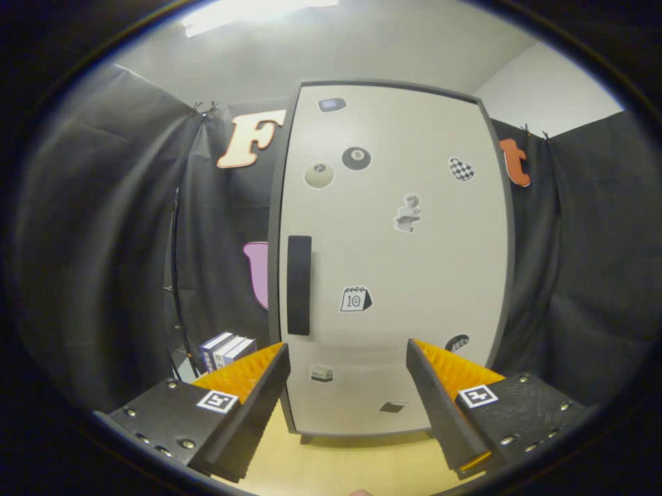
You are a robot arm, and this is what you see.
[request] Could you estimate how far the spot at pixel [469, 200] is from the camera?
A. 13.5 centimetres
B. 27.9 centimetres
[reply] B. 27.9 centimetres
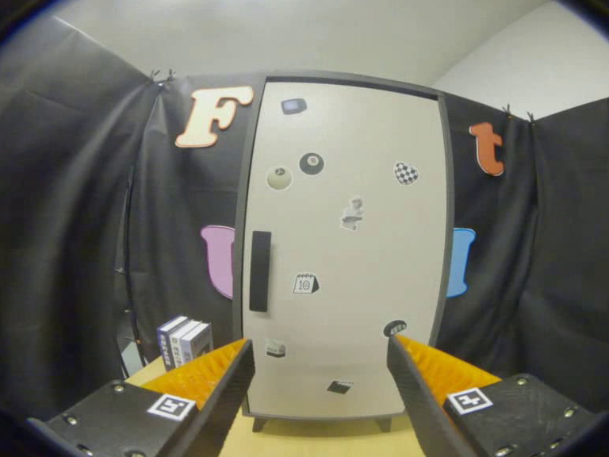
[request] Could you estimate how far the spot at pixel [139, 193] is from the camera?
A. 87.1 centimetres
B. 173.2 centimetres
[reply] A. 87.1 centimetres
